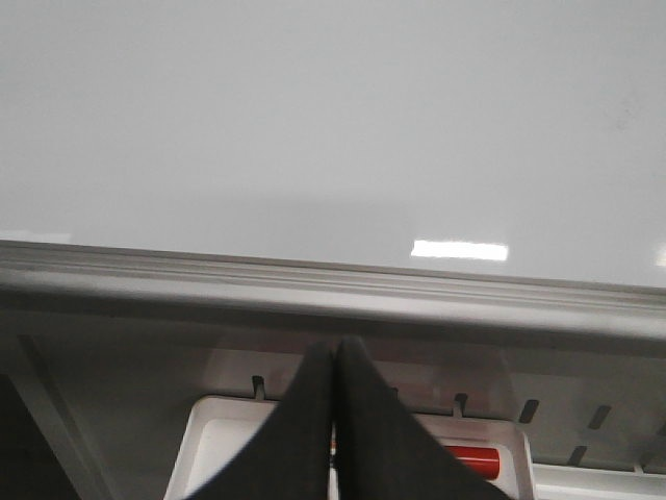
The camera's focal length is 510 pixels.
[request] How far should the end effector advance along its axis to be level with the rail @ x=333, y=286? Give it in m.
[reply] 0.081 meters.
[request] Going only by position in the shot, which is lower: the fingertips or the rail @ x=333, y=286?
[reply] The fingertips.
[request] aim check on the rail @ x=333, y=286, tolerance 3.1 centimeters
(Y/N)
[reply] Y.
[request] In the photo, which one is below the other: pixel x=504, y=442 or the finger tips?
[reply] Pixel x=504, y=442.
